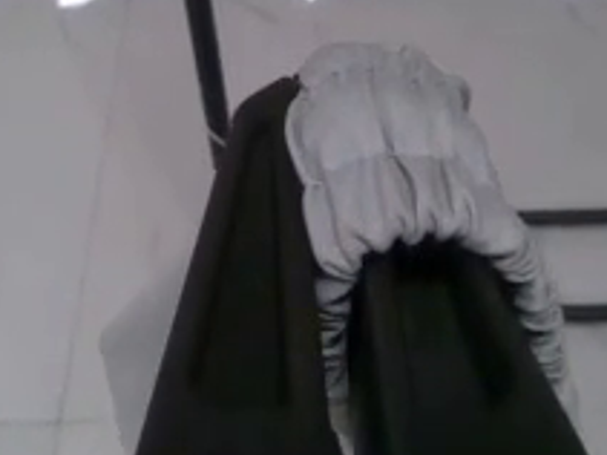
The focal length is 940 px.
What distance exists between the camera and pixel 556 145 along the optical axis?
4.175ft

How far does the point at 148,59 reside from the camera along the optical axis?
4.618ft

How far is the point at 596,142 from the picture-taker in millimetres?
1274

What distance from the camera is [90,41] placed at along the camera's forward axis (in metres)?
1.434

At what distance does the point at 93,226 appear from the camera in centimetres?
119.7

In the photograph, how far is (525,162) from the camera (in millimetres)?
1254

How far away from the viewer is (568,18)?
144.3cm

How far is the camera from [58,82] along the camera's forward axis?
4.512ft

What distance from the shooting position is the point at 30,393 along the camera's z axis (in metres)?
1.044
